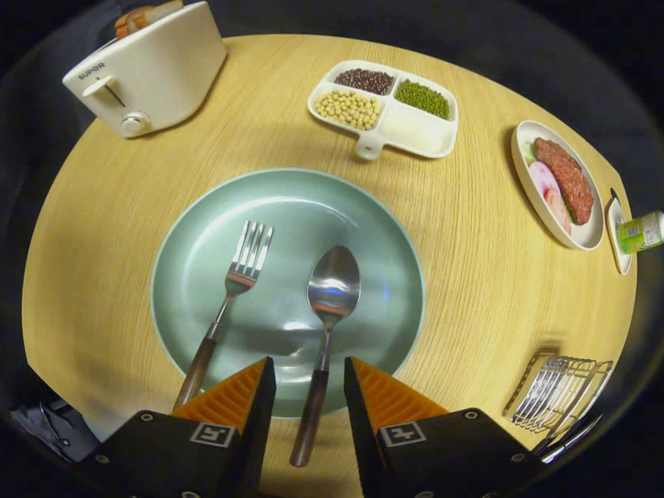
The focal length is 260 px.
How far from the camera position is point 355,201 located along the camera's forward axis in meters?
0.194

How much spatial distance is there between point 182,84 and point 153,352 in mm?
313

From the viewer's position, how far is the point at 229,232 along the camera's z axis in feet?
0.648

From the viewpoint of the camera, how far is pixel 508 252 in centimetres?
22.2

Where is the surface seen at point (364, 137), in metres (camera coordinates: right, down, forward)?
(0.032, -0.120, 0.220)

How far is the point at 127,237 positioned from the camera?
0.203 m

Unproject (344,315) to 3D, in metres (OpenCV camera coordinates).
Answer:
(0.010, 0.058, 0.189)

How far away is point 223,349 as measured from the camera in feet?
0.580

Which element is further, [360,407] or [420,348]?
[420,348]

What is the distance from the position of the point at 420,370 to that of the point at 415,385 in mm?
16

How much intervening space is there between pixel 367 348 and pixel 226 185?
7.15 inches

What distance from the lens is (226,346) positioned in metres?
0.178

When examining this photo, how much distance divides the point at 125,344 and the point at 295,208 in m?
0.230

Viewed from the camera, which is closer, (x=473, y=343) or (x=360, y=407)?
(x=360, y=407)

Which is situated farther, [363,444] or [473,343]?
[473,343]

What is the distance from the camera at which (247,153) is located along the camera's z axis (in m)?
0.233

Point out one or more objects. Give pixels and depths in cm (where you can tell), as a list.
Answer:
- small green bottle (643,230)
- fork (244,271): 19.3 cm
- wire cutlery holder (558,393)
- pale green plate (194,279): 18.6 cm
- spoon (326,315): 18.8 cm
- white toaster (147,71)

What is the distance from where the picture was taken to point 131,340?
0.180m
